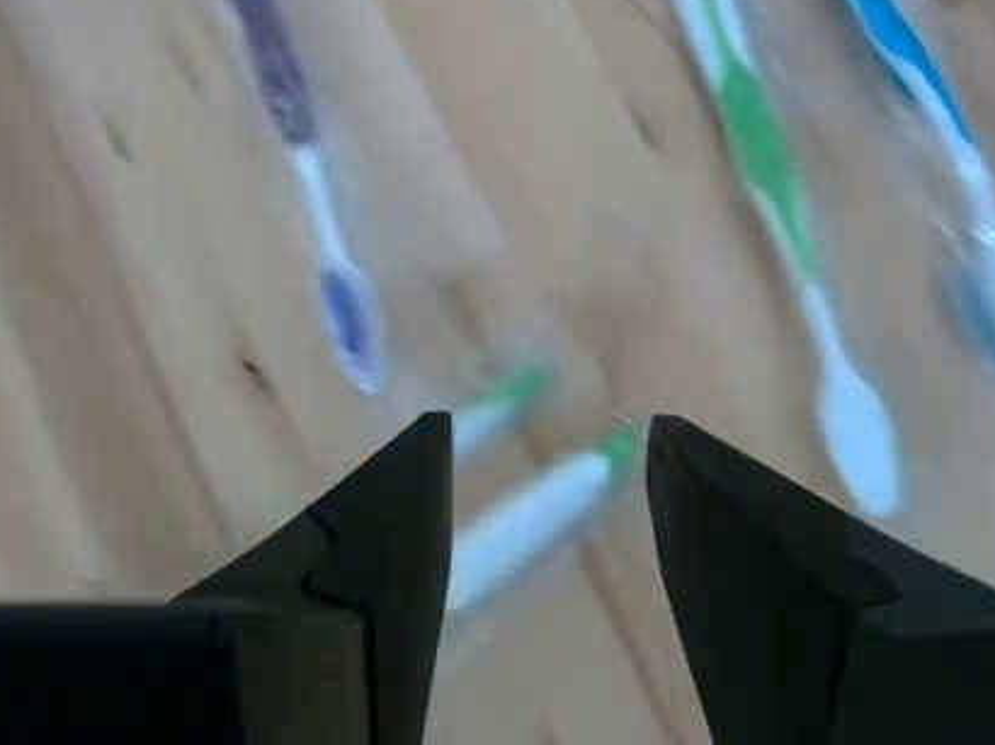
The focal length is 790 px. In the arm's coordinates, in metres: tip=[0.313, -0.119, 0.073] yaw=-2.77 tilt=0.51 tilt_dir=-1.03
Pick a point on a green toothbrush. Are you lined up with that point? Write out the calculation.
Green toothbrush: pixel (763, 175)
Spot straight below the gripper: (554, 437)
Error right in the image ≈ 0.053 m
Error up in the image ≈ 0.064 m
Image right, in the arm's axes = (cos(yaw), sin(yaw)) = (cos(-2.77), sin(-2.77)) = (-0.932, -0.363)
Image up, in the arm's axes = (-sin(yaw), cos(yaw)) = (0.363, -0.932)
Move = error right * image right + error up * image up = 0.053 * (-0.932, -0.363) + 0.064 * (0.363, -0.932) = (-0.026, -0.079) m
New position = tip + move = (0.313, -0.119) + (-0.026, -0.079) = (0.287, -0.198) m
Distance to move = sqrt((-0.026)^2 + (-0.079)^2) = 0.083 m
Lined up (within 0.02 m)? 0.083 >= 0.02, so no
